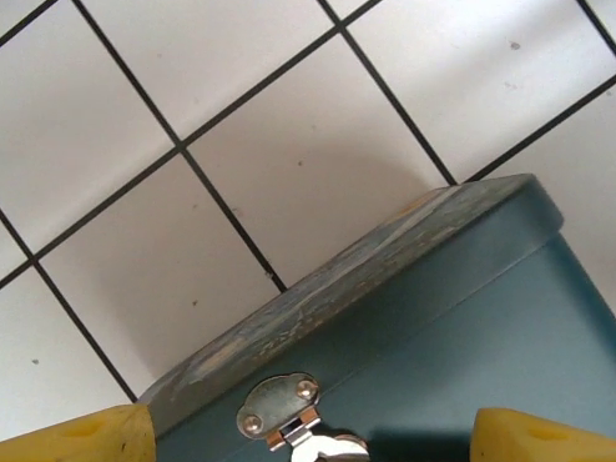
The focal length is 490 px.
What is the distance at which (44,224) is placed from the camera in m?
0.257

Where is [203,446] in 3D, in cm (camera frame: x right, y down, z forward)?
(-2.7, 5.6, 12.7)

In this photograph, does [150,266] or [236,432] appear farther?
[150,266]

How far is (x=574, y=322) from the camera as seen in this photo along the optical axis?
12.2cm

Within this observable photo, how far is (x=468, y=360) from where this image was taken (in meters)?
0.123

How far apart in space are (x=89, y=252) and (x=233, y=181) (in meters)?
0.085

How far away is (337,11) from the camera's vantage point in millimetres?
247

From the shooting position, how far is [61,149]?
0.256 metres

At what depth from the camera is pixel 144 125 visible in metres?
0.254

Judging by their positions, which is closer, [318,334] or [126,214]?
[318,334]

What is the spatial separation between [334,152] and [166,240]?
0.097 m

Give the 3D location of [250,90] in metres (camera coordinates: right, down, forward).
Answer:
(-0.029, -0.070, 0.251)

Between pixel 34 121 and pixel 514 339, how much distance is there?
251 millimetres

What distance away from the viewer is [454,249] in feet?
0.402

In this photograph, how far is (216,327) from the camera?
254 millimetres

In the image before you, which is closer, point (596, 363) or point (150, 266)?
point (596, 363)

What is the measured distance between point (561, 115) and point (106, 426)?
24.4 centimetres

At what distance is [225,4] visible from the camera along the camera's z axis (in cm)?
25.0

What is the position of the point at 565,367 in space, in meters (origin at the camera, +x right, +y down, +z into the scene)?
(0.065, 0.034, 0.122)

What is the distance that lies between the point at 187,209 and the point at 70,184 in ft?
0.209

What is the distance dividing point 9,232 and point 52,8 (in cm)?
11.8
